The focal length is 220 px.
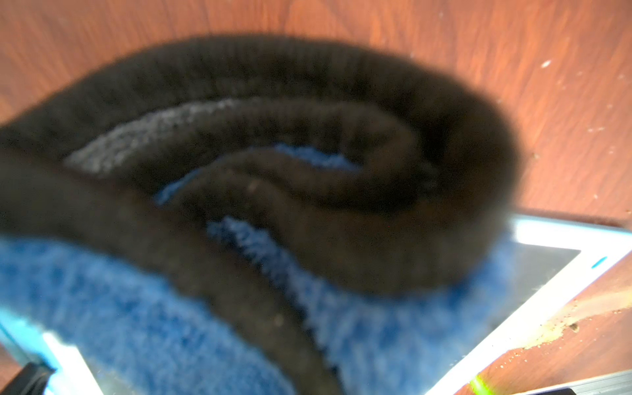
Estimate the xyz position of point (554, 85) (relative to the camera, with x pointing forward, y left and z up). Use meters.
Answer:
(0.073, -0.082, 0.034)

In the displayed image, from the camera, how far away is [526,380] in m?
0.221

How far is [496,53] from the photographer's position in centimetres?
6.6

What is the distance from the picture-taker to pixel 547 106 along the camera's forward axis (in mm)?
76

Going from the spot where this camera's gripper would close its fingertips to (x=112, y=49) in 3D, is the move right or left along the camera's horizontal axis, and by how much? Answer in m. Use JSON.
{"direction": "left", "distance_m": 0.054}

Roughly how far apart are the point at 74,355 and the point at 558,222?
0.243 metres

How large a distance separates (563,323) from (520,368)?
0.236 ft

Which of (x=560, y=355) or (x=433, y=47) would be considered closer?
(x=433, y=47)

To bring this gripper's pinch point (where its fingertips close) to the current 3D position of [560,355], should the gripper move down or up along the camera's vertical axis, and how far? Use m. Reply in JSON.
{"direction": "down", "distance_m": 0.083}

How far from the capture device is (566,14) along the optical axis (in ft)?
0.208

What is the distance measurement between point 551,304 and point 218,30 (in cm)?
23.0

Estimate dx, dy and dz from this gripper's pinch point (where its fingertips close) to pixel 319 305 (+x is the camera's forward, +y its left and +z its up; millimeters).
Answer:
(-30, -3, 20)

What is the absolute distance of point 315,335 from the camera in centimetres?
6.6

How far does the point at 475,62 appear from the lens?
6.7 cm

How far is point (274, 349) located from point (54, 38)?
0.096m

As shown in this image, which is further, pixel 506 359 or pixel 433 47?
pixel 506 359

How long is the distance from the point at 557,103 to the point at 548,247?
0.246 feet

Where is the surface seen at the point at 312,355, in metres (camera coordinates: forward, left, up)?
(0.064, -0.002, -0.043)

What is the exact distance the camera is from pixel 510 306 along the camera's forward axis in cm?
13.9

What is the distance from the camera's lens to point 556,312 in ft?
0.494

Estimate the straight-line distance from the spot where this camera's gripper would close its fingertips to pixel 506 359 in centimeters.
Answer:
20.5

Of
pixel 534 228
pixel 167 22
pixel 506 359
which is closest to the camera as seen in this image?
pixel 167 22

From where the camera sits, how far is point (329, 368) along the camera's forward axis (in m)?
0.062

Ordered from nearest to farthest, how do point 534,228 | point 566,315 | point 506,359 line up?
1. point 534,228
2. point 566,315
3. point 506,359

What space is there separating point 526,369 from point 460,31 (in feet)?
0.955

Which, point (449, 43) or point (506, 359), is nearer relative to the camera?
point (449, 43)

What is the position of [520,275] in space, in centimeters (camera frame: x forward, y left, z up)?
(12.2, -11.8, -4.2)
